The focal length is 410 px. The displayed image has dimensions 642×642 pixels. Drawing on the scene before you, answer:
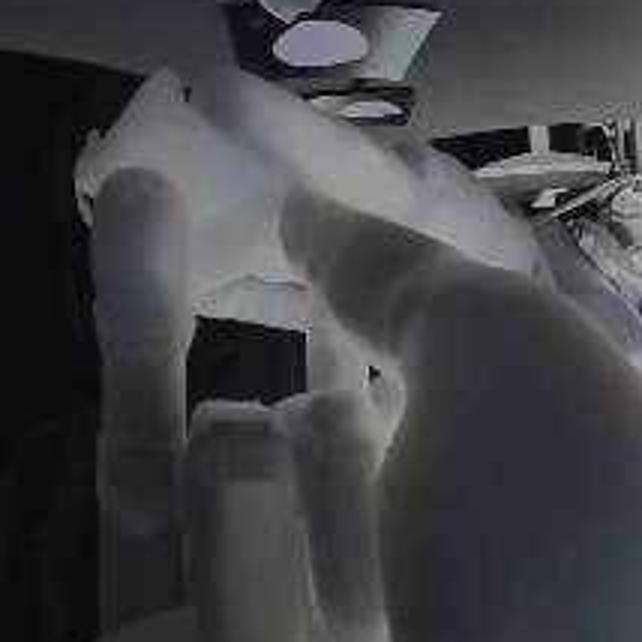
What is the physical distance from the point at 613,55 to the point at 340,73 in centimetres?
29.7

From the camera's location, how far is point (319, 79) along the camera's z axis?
1.367 feet

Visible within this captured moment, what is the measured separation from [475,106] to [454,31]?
222 millimetres

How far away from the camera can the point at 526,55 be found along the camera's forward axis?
14.13 inches

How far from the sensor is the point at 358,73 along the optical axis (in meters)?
0.410

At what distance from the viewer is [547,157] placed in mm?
1386

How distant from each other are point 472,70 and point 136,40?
346 millimetres

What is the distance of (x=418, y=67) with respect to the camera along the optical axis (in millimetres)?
410

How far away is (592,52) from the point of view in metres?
0.326

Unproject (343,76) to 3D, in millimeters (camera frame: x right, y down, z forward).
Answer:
(19, -217, 419)

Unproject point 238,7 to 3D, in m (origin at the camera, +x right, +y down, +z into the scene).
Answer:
(-0.070, -0.192, 0.279)

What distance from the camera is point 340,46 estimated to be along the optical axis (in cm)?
35.2

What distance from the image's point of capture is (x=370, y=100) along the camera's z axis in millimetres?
482

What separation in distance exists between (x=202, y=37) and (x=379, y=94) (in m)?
0.229

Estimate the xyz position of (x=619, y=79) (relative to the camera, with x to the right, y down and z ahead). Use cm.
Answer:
(35.0, -25.0, 37.1)

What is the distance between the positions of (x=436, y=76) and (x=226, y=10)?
0.260m

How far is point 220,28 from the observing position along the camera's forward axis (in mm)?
303
